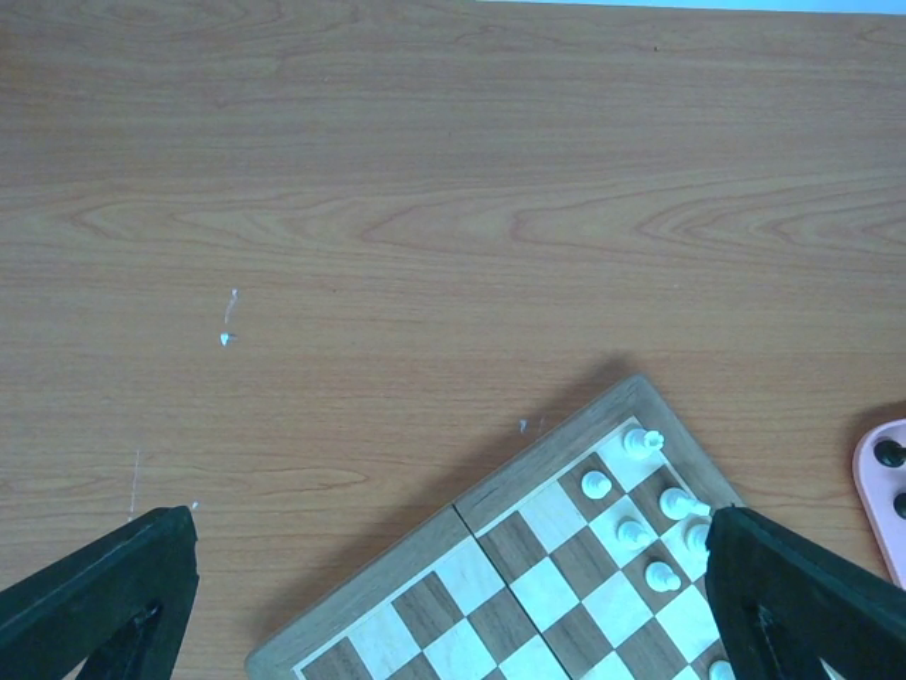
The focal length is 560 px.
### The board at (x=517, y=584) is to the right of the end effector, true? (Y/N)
Y

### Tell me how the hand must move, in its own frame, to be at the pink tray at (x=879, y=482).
0.277 m to the right, 0.159 m down, 0.213 m forward

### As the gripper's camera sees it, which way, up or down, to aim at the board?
down

